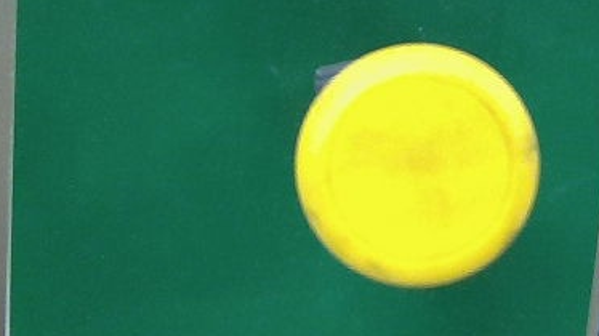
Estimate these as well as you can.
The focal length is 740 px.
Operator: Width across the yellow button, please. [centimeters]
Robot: 4.8
